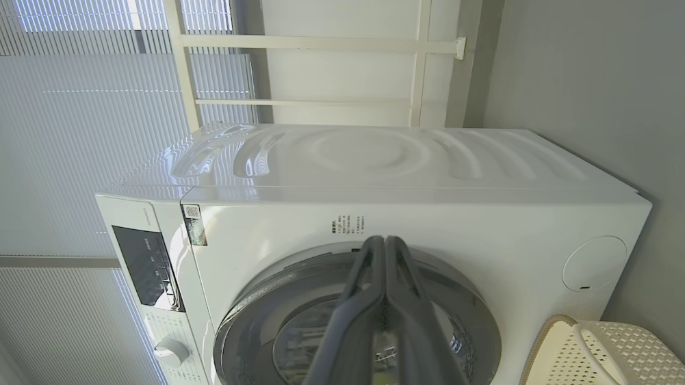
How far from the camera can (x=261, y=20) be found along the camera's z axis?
3.421 feet

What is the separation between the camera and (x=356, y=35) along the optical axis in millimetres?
1045

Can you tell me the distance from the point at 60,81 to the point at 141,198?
1.04 m

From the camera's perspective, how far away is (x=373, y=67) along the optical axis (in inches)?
41.19

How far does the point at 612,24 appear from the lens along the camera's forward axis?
51.9 cm

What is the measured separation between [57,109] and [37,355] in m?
1.39

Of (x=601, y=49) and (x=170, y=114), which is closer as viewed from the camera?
(x=601, y=49)

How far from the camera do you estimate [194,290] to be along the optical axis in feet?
1.72

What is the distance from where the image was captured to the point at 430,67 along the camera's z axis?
105.3 cm

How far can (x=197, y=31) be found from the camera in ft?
3.46

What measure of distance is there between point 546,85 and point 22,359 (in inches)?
104.18

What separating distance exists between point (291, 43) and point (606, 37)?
0.76 m

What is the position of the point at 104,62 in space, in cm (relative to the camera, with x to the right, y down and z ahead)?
(-77.4, -42.4, 113.6)

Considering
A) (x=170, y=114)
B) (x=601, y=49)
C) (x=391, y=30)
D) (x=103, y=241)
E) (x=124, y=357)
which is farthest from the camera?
(x=124, y=357)

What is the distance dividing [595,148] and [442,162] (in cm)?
29.8

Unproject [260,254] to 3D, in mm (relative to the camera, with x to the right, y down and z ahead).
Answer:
(-114, 86, 483)

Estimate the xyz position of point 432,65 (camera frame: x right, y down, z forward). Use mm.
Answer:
(286, -407, 1047)

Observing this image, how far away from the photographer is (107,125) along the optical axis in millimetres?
1229

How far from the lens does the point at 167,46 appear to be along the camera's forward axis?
1.11 m

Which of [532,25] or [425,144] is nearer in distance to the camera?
[425,144]

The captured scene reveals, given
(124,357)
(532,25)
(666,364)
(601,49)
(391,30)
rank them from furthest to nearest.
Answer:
(124,357)
(391,30)
(532,25)
(601,49)
(666,364)

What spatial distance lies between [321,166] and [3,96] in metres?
1.33

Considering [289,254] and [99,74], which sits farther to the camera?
[99,74]
